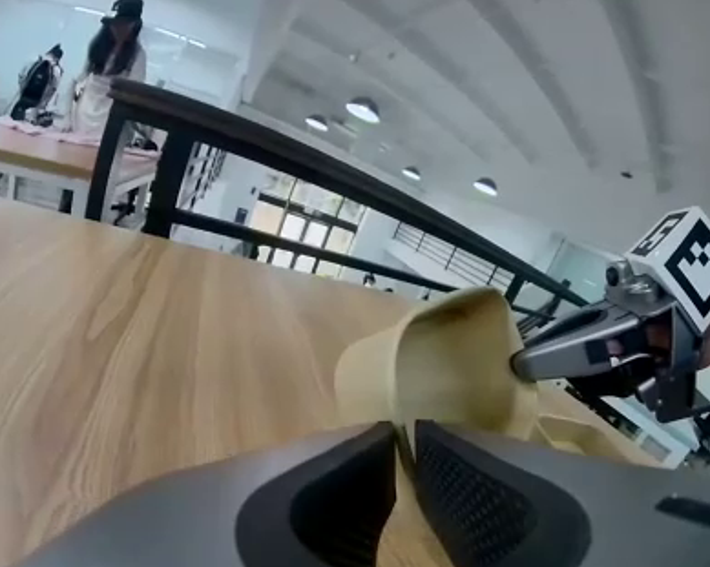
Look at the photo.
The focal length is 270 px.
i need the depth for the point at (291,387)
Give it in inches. 11.2 inches
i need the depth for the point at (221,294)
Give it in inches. 15.9 inches
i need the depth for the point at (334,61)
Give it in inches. 186.5 inches
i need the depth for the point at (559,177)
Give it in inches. 188.3 inches
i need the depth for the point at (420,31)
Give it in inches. 123.9 inches
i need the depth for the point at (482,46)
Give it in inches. 114.1 inches
